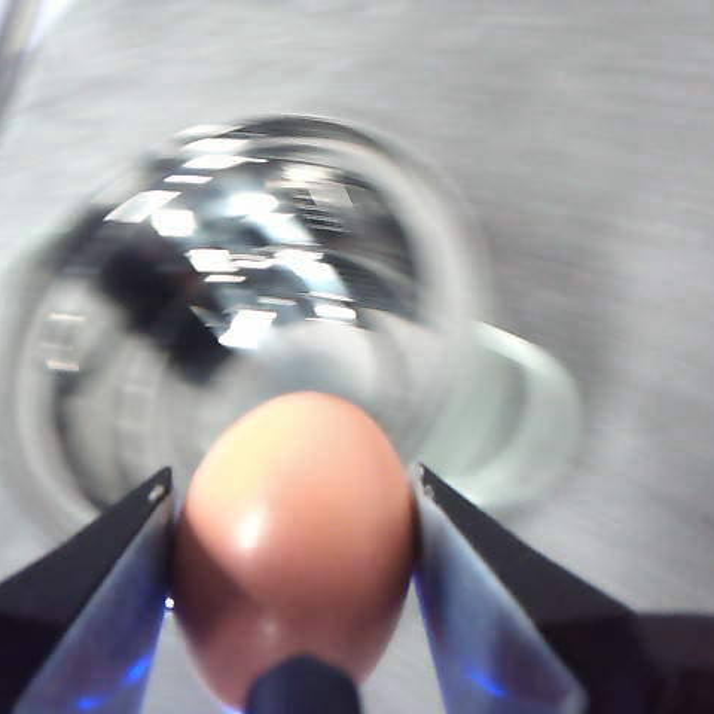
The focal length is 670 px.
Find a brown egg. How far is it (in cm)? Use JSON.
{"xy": [296, 527], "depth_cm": 10.1}
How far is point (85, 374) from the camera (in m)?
0.37
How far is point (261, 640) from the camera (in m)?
0.10
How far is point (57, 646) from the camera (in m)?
0.07
